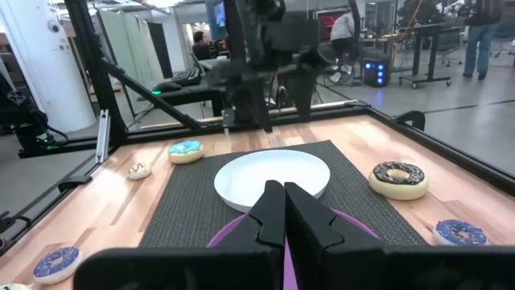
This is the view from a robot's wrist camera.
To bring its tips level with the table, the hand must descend 18.8 cm.
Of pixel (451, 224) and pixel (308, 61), pixel (451, 224) is lower.
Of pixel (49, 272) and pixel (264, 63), pixel (49, 272) is lower.
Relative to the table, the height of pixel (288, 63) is 20.5 cm.
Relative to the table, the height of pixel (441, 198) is 0.0 cm.
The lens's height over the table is 24.9 cm.
